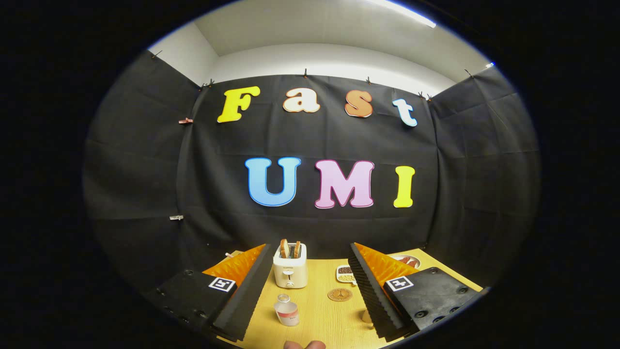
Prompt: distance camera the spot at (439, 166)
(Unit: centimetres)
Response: Looks like 94.2cm.

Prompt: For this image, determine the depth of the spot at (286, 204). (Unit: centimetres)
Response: I'd say 82.3cm.

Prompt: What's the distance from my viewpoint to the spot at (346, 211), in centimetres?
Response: The camera is 85.2cm from the spot at (346, 211).

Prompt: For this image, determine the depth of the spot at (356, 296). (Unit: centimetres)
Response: The depth is 40.4cm.

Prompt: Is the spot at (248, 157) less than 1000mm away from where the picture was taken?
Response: Yes.

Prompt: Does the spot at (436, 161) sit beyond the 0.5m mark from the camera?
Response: Yes.

